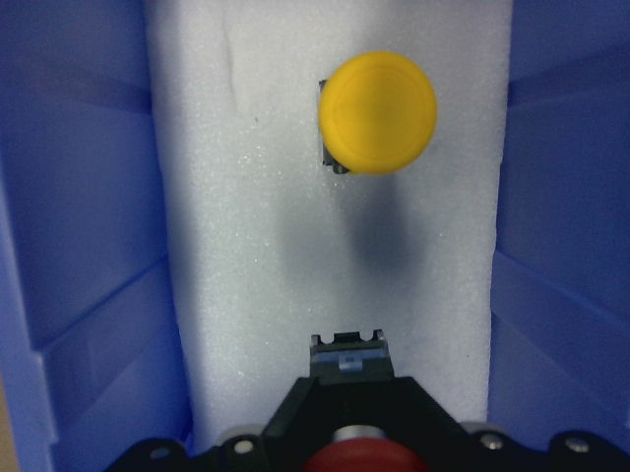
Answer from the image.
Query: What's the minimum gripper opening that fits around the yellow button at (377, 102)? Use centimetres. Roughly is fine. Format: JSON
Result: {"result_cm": 4}
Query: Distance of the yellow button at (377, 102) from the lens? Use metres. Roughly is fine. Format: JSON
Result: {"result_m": 0.14}
